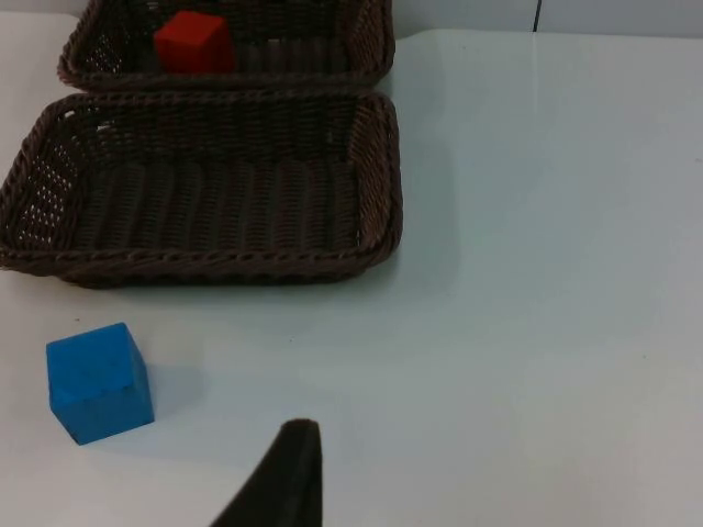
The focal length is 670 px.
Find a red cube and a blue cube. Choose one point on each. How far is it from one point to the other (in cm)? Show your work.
Red cube: at (193, 43), depth ≈ 61.0 cm
Blue cube: at (99, 383), depth ≈ 40.6 cm
Offset across the image ≈ 27.8 cm
Depth offset = 61.0 − 40.6 = 20.4 cm
Straight-line distance = √(offset across the image² + depth offset²) = √(27.8² + 20.4²) = 34.5 cm
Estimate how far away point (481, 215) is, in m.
0.553
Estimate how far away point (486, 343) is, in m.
0.471
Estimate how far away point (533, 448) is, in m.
0.419
